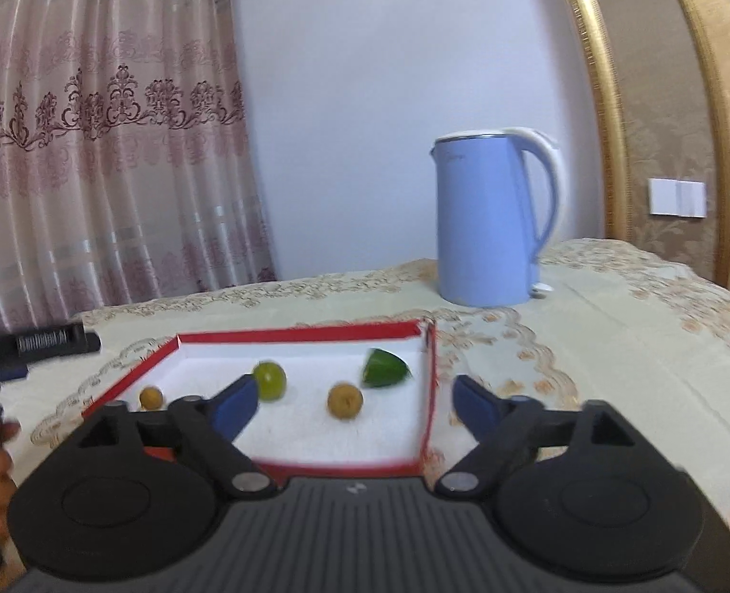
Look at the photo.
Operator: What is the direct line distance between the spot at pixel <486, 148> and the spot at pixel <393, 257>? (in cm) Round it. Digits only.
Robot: 86
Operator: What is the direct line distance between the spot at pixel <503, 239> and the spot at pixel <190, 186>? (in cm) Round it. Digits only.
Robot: 111
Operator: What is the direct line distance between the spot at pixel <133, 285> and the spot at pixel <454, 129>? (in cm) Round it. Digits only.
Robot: 112
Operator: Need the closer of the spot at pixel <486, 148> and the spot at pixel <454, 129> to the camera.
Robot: spot at pixel <486, 148>
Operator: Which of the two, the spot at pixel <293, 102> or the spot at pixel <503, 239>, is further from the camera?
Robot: spot at pixel <293, 102>
